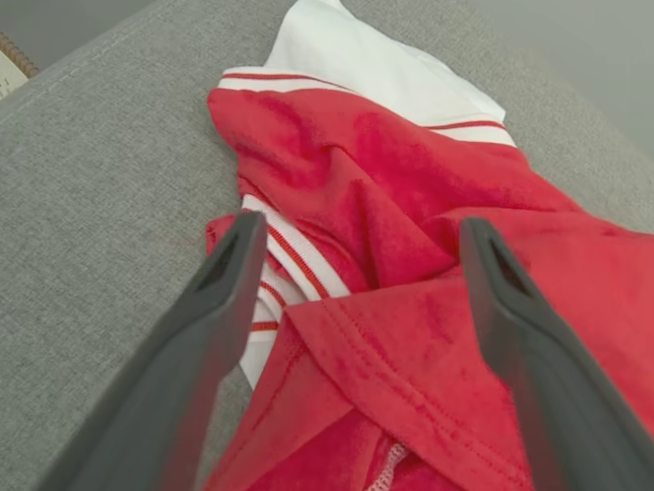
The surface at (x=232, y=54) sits 198mm from the camera.
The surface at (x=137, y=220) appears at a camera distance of 167mm.
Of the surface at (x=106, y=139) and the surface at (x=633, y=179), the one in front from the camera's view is the surface at (x=106, y=139).
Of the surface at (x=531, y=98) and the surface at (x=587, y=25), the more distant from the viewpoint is the surface at (x=587, y=25).
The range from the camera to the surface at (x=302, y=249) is 179mm.
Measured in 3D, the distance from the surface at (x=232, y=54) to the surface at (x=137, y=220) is 83mm.
